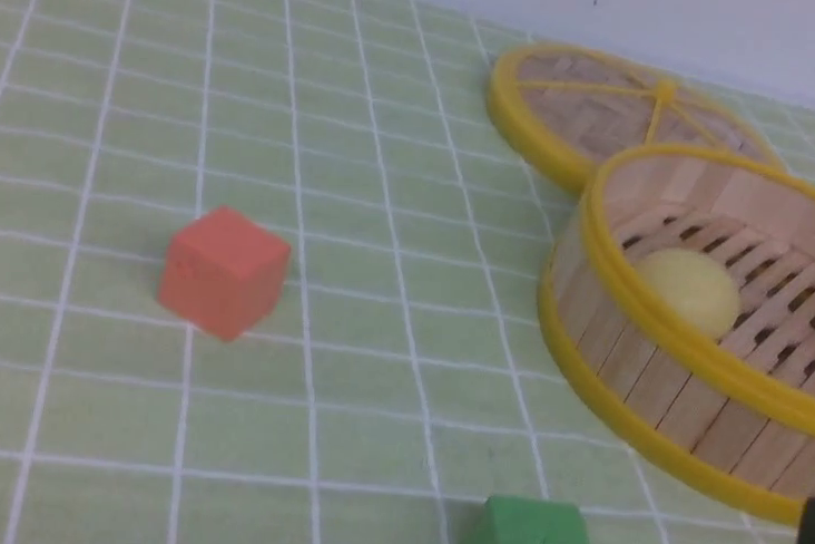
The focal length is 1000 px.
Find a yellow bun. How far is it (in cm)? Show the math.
Pixel: (694, 283)
Endpoints: (657, 250), (734, 321)
Apparent size = sqrt((734 - 657)**2 + (321 - 250)**2) = 105 px
Physical size ~ 4.8 cm
Depth = focal length * physical size / apparent size = 1000 * 4.8 / 105 = 45.7 cm
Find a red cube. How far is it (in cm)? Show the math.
Pixel: (224, 272)
Endpoints: (192, 323), (254, 223)
Apparent size = sqrt((254 - 192)**2 + (323 - 223)**2) = 118 px
Physical size ~ 4.8 cm
Depth = focal length * physical size / apparent size = 1000 * 4.8 / 118 = 40.7 cm
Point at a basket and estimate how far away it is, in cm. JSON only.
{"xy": [803, 404], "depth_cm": 41.1}
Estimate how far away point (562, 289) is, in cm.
48.8
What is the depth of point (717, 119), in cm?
73.0
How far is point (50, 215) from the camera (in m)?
0.436
